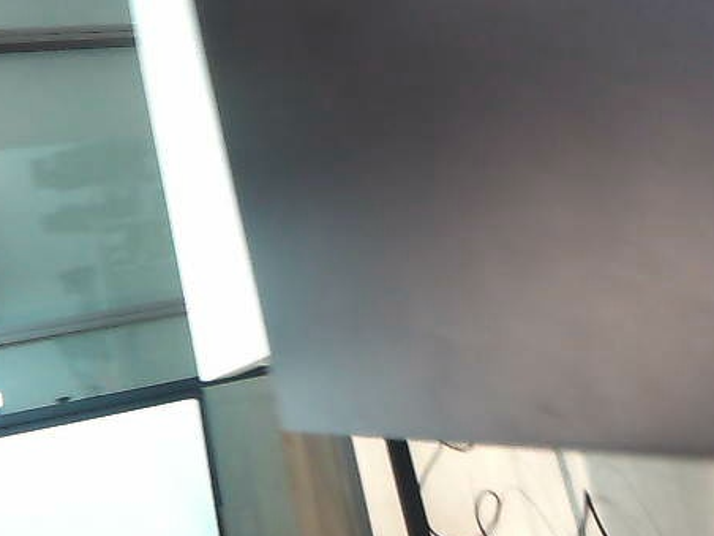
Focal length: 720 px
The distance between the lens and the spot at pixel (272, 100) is 0.18 metres.
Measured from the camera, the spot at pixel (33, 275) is 2.17 metres away.
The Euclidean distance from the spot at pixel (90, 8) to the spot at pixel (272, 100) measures 2.56 metres.
